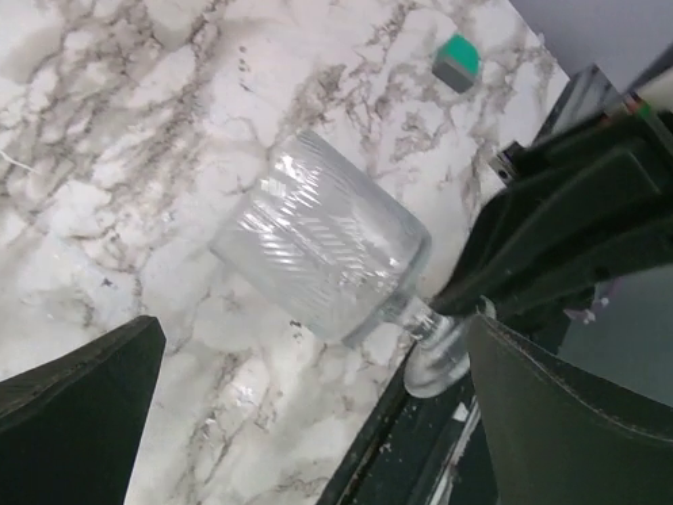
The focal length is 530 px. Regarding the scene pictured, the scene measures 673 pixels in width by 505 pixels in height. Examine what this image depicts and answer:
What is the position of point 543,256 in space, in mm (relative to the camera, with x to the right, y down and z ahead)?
(90, 2, 231)

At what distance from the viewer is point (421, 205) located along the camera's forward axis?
19.78 inches

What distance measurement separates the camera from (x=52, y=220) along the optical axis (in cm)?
33.7

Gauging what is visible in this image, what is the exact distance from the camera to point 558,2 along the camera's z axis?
2.212 ft

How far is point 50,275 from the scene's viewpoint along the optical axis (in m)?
0.328

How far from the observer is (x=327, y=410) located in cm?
39.9

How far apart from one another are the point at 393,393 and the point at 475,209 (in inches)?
8.40

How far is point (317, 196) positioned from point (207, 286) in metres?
0.199

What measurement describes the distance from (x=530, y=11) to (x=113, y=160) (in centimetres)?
58.5

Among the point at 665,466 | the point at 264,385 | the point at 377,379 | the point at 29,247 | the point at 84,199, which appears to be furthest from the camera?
the point at 377,379

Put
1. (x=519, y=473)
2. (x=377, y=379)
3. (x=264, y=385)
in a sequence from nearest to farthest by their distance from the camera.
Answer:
(x=519, y=473) → (x=264, y=385) → (x=377, y=379)

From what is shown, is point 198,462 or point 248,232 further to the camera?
point 198,462

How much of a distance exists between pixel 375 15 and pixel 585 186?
0.396 metres

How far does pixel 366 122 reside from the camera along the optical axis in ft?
1.619

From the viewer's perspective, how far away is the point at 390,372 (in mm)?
437

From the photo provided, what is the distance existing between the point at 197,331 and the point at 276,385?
70 millimetres

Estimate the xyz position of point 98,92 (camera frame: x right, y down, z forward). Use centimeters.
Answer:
(-16.7, -11.2, 37.3)

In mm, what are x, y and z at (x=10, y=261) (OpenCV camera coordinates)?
(-197, 6, 319)

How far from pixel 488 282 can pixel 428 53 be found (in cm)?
39.5

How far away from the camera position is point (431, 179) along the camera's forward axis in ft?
1.698

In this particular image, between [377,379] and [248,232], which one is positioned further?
[377,379]

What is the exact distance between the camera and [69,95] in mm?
363

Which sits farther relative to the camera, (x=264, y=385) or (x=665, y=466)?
(x=264, y=385)
